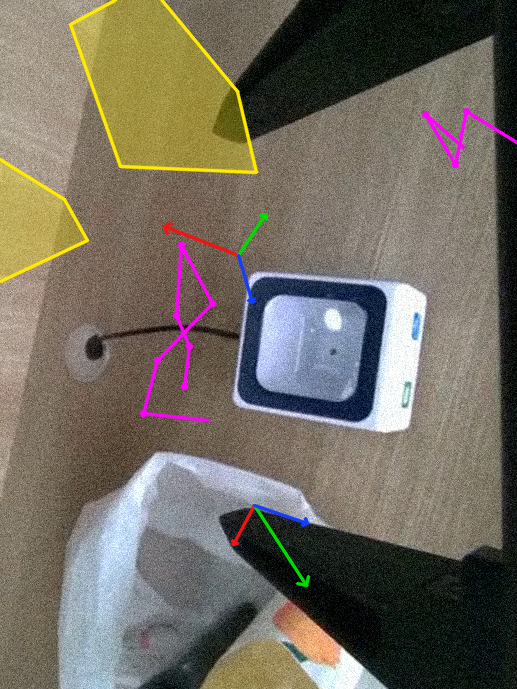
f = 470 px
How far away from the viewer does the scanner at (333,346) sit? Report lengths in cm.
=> ~29.1cm
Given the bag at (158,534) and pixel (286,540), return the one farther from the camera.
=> The bag at (158,534)
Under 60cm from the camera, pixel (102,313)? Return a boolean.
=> True
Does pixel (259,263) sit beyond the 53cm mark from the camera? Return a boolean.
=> False
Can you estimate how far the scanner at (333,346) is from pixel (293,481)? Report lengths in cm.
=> ~12.5cm
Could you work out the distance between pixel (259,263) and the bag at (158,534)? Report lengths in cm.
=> ~24.5cm
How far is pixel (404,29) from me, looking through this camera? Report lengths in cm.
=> ~8.3cm
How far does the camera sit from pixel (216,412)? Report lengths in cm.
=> ~39.9cm
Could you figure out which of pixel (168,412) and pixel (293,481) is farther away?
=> Pixel (168,412)
